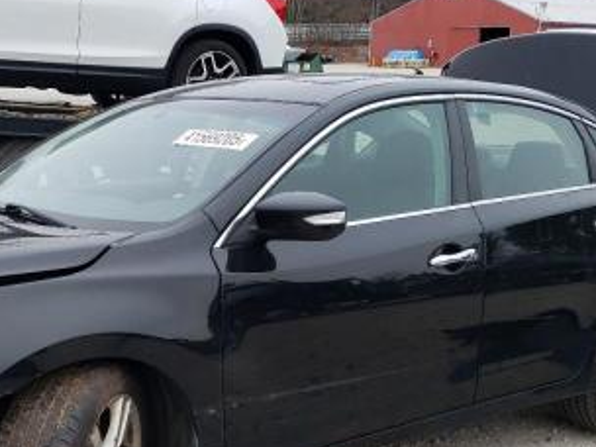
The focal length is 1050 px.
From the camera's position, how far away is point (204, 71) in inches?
364

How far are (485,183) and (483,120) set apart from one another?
0.29 m

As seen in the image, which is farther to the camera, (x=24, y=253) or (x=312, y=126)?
(x=312, y=126)

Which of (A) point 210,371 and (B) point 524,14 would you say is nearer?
(A) point 210,371

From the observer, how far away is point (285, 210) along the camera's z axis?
3.24 m

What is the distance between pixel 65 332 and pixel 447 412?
5.72ft

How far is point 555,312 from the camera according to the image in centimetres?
441

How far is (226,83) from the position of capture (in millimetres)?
4379

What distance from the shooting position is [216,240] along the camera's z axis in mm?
3300

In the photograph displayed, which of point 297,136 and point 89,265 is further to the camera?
point 297,136

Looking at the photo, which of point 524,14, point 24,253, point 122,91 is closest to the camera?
point 24,253

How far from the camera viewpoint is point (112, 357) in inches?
118

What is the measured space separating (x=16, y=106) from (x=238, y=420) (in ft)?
20.9

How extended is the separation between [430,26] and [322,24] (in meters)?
10.9

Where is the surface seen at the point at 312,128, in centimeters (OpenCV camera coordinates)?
(5, -33, 369)

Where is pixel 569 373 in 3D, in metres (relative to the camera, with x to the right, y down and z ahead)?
(1.14, 0.64, 4.56)

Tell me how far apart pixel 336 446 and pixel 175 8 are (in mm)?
5928

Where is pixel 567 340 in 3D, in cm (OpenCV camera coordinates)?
(111, 49, 450)

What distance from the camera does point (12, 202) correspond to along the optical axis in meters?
3.71

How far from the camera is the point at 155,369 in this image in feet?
10.1

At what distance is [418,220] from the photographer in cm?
391

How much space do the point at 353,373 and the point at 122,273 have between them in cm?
98

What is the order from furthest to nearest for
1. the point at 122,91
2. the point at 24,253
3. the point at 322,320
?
the point at 122,91, the point at 322,320, the point at 24,253
